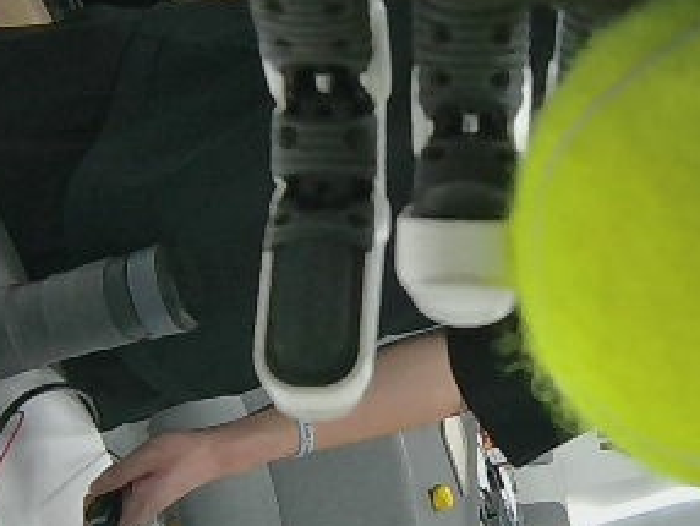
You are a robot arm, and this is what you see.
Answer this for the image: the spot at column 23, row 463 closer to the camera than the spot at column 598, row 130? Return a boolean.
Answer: False
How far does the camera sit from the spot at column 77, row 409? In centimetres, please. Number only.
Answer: 111
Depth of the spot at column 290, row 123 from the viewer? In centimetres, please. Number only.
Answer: 19
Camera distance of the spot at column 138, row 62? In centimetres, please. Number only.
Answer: 107
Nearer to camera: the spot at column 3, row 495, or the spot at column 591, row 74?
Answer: spot at column 591, row 74
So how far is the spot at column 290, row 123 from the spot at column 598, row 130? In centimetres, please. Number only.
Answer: 9
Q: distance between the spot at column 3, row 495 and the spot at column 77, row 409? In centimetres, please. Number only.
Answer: 17
